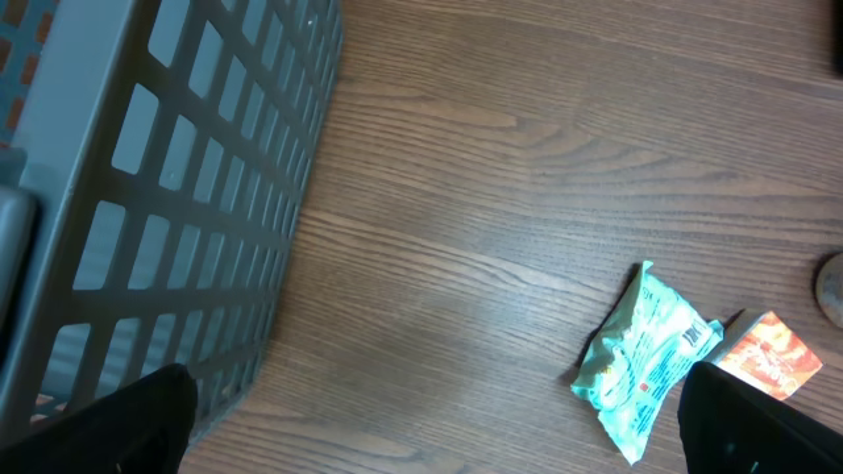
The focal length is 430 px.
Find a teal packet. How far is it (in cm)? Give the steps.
Position in the image: (653, 337)
Opposite edges: (600, 420), (683, 298)
Size in pixels = √((683 - 600)² + (420 - 298)²) = 148 px
Physical size ≈ 11.1 cm
Depth = focal length · physical size / size in pixels = 430 · 11.1 / 148 = 32.2 cm
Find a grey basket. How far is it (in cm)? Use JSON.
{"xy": [171, 124], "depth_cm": 13.9}
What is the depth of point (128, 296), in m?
0.139
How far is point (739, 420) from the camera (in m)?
0.077
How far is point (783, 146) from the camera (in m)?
0.352
